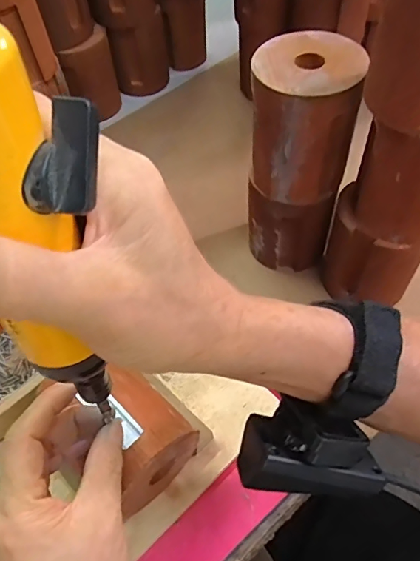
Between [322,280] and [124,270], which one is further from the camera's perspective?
[322,280]

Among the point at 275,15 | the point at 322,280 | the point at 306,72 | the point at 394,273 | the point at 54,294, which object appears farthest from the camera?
the point at 275,15

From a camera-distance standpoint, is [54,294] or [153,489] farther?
[153,489]

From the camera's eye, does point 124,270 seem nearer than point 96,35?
Yes

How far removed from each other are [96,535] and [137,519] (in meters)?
0.120

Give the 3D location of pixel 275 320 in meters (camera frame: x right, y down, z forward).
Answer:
(0.027, 0.017, 0.187)

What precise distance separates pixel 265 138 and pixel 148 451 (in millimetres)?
234

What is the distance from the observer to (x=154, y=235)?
0.479ft

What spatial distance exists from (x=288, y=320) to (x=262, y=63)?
20.5 centimetres

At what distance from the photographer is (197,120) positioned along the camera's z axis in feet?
1.818

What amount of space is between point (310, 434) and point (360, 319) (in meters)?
0.059

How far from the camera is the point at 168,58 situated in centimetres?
62.6

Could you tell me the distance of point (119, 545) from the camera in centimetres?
23.2

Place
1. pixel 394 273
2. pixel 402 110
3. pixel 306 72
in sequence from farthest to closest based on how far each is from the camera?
pixel 394 273
pixel 306 72
pixel 402 110

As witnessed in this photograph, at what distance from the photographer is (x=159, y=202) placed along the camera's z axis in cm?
15.1

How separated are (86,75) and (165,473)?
460mm

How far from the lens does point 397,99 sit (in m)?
0.250

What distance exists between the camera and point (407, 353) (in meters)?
0.214

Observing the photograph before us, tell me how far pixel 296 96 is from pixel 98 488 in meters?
0.262

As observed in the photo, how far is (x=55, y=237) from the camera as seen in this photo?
0.450 ft

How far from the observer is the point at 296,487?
224mm

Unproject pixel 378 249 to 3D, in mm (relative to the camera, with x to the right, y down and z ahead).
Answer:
(131, -24, 345)

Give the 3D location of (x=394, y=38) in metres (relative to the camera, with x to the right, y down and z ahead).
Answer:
(0.097, -0.127, 0.234)
